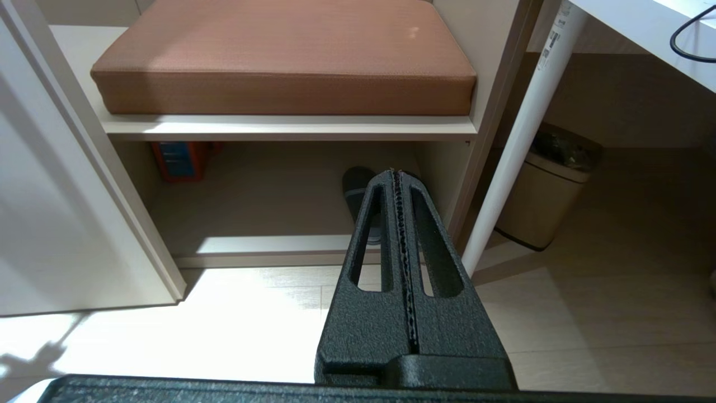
> Which sits closer to the camera, the spot at pixel x=692, y=47 or the cushion near x=286, y=55, in this frame?
The spot at pixel x=692, y=47.
> How far from the shelf near x=290, y=127 is the cushion near x=286, y=55? Give it in millimetres.
Looks like 134 millimeters.
> Which is further into the scene, the spot at pixel x=95, y=34 or the shelf near x=290, y=127?
My answer is the spot at pixel x=95, y=34.
> Using depth, how far is the spot at pixel x=210, y=318 from the spot at pixel x=95, y=34? Give it in millimetres.
I'd say 771 millimeters.
